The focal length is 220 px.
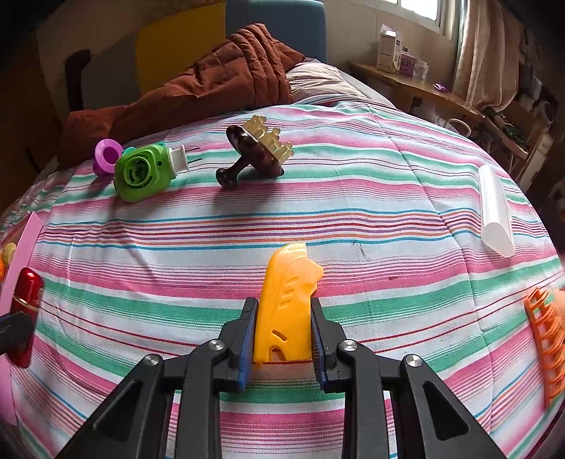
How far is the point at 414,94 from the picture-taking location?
0.489 meters

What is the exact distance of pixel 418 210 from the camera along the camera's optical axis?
6.70 inches

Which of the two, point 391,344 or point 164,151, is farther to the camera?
point 164,151

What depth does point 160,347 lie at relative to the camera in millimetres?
109

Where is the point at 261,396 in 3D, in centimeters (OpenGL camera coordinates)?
(-1.0, -7.9, -9.5)

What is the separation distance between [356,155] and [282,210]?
12.0 centimetres

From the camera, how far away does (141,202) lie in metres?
0.186

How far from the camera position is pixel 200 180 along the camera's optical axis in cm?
20.0

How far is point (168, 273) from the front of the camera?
0.141 meters

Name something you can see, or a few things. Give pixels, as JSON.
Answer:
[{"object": "white tube", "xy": [494, 212]}, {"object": "orange comb-like clip", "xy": [546, 335]}]

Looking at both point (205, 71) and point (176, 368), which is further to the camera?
point (205, 71)

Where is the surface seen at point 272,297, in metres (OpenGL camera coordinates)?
(-0.004, -0.025, -0.105)

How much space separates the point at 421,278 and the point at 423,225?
56 millimetres

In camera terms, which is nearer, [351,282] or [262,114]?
[351,282]

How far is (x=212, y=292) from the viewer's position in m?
0.134

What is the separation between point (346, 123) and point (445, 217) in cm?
18.4

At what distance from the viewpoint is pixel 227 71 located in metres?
0.279

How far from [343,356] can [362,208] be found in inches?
5.17
